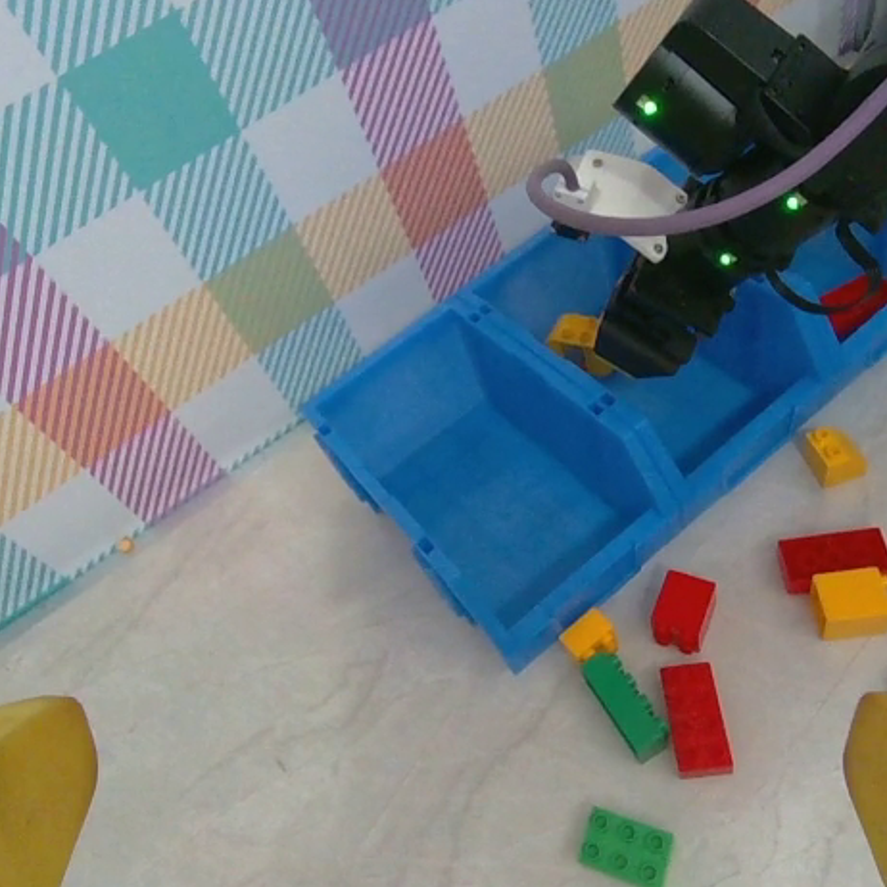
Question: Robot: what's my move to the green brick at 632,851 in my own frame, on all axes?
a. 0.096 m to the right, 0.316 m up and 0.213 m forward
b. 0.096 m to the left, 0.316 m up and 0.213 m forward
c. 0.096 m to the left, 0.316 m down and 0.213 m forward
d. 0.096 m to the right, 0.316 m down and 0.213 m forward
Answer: d.

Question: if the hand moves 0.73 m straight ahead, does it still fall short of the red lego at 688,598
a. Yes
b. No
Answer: b.

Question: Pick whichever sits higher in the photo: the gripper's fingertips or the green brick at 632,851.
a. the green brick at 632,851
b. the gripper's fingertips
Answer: b.

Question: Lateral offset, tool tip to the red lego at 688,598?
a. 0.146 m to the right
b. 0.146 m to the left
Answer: a.

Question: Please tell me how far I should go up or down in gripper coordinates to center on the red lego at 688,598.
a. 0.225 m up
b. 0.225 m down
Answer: b.

